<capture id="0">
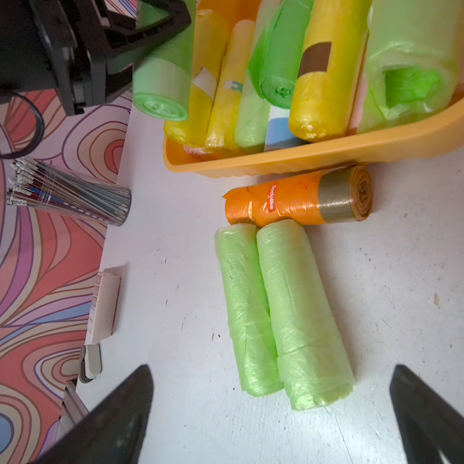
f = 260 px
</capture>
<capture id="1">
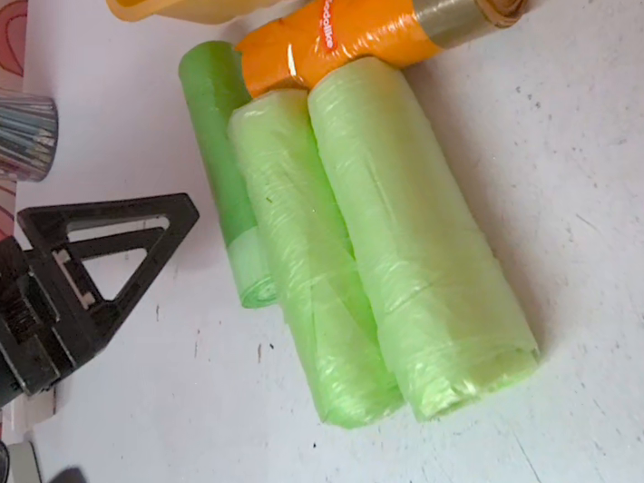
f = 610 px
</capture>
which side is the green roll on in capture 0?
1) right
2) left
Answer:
1
